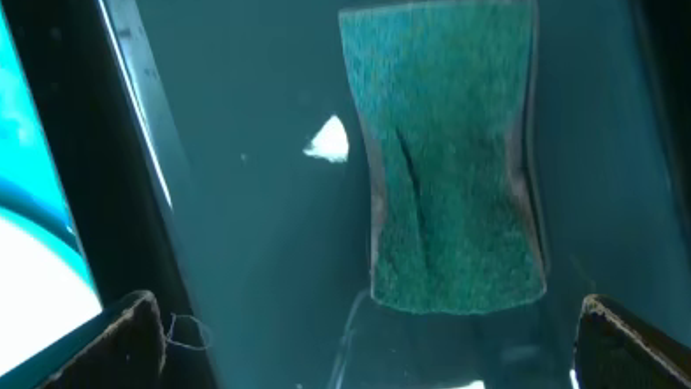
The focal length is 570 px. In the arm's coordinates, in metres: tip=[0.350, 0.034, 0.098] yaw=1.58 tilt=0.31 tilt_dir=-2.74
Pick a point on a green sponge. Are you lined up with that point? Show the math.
Green sponge: pixel (438, 55)
Where the gripper would land: (398, 198)
Error right in the picture ≈ 0.010 m
Error up in the picture ≈ 0.042 m
Picture right, in the arm's axes = (cos(yaw), sin(yaw)) = (cos(1.58), sin(1.58)) = (-0.009, 1.000)
Picture up, in the arm's axes = (-sin(yaw), cos(yaw)) = (-1.000, -0.009)
Move = error right · picture right + error up · picture up = 0.010 · (-0.009, 1.000) + 0.042 · (-1.000, -0.009) = (-0.042, 0.010) m
New position = tip + move = (0.350, 0.034) + (-0.042, 0.010) = (0.308, 0.044) m
Length of the move = √((-0.042)² + 0.010²) = 0.043 m
Lined up (within 0.02 m)? 0.043 ≥ 0.02, so no
